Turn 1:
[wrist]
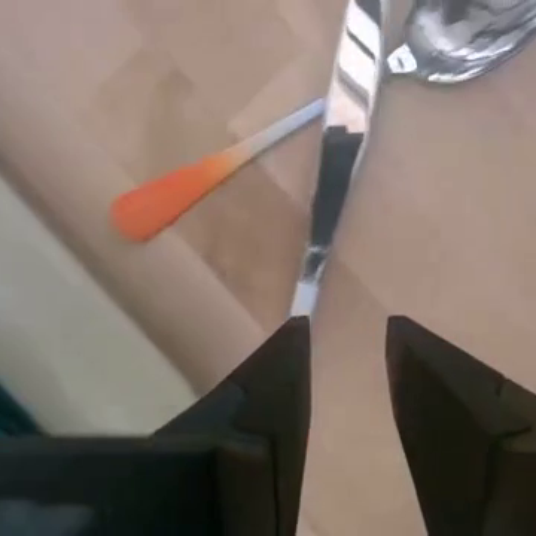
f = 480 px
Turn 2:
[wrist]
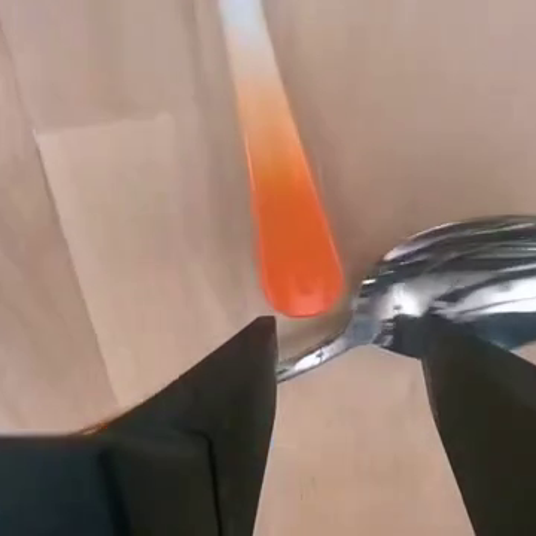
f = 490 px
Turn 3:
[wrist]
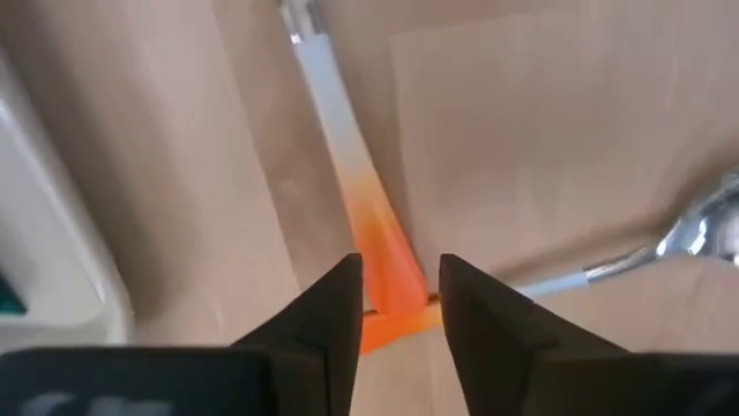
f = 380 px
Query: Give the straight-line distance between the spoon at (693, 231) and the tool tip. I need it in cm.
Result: 9.0
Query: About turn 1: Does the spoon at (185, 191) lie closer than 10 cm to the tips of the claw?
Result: no
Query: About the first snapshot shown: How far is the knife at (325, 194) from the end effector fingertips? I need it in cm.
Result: 10.5
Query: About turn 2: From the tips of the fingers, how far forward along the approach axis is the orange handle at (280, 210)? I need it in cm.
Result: 2.8
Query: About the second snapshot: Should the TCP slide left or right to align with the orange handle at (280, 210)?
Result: left
